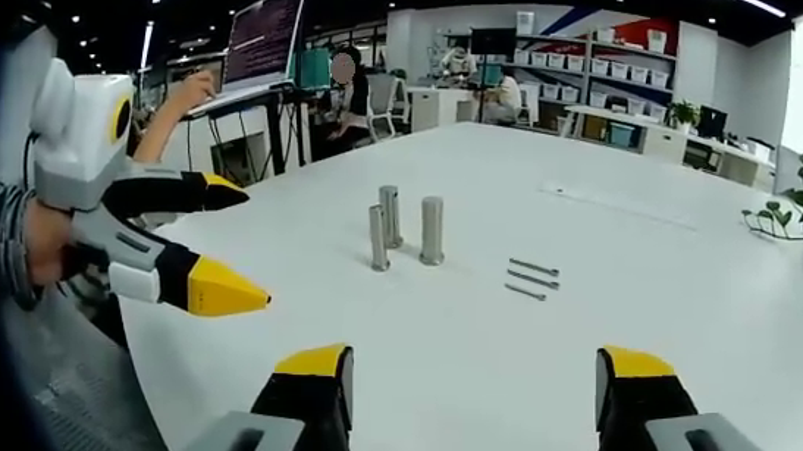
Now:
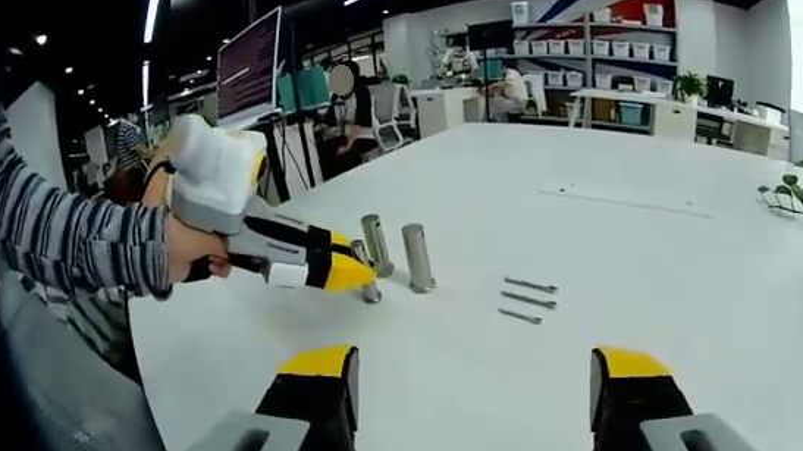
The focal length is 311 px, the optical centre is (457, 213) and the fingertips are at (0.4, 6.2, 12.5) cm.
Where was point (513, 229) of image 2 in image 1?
[516, 219]
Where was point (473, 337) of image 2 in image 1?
[482, 307]
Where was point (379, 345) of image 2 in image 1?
[384, 312]
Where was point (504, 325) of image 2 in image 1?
[509, 300]
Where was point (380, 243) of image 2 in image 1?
[395, 214]
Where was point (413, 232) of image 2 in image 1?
[432, 205]
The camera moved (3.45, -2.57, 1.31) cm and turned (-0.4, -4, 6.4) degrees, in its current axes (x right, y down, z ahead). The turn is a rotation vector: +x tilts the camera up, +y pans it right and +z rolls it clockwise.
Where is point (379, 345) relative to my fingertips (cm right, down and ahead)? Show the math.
In image 1: (384, 312)
Lens distortion: too large to triangulate
Depth by eye ≈ 22.7 cm
Right of the camera ≈ -6.2 cm
Down from the camera ≈ 10.6 cm
Offset = (right, down, depth) - fingertips = (-6.2, 10.6, 22.7) - (0.4, 6.2, 12.5) = (-6.6, 4.4, 10.2) cm
Would closing now pinch that exact spot? no
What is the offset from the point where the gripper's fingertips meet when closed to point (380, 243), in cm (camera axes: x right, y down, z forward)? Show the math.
In image 1: (395, 214)
Lens distortion: small
With the camera's turn undone = (395, 214) rotated by (0.4, 4, -6.4) degrees = (418, 217)
Disparity in x = 418 - 380 = 38 px
Pixels from centre = 418 - 457 = -39 px
Depth = (focal length × move right - pixels from centre × move ahead) / disparity = (311 × 3.45 - (-39) × 1.31) / 38 = (1072.95 - (-51.09)) / 38 = 1124.04 / 38 = 29.6 cm
Right of the camera = (x - centre x) × depth / focal length = (380 - 457) × 29.6 / 311 = -7.3 cm
Down from the camera = (y - centre y) × depth / focal length = (243 - 213) × 29.6 / 311 = 2.9 cm
Offset = (right, down, depth) - fingertips = (-7.3, 2.9, 29.6) - (0.4, 6.2, 12.5) = (-7.7, -3.3, 17.1) cm
Would closing now pinch that exact spot? no
